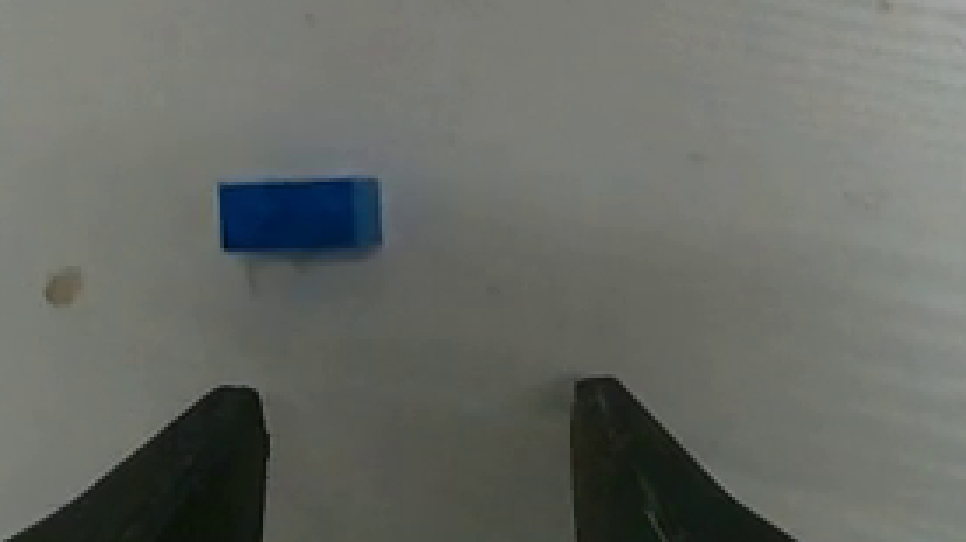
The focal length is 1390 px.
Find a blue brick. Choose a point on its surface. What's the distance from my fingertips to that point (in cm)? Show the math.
Where the fingertips would meet: at (417, 413), depth ≈ 14.9 cm
Blue brick: at (323, 215), depth ≈ 15.4 cm
Ahead = object depth - fingertip depth = 15.4 - 14.9 = 0.5 cm
Right of the fingertips ≈ -1.1 cm
Down from the fingertips ≈ -2.1 cm
Distance = √(ahead² + right² + down²) = √(0.5² + (-1.1)² + (-2.1)²) = 2.4 cm
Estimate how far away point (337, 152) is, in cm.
15.9
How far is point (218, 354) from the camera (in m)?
0.16
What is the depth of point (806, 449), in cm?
14.8
